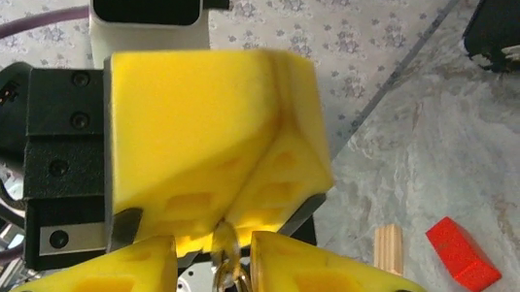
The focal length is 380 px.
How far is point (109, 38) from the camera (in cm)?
14.9
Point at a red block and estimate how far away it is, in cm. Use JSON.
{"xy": [471, 268], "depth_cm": 32.8}
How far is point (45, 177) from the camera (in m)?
0.123
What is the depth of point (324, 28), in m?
0.688
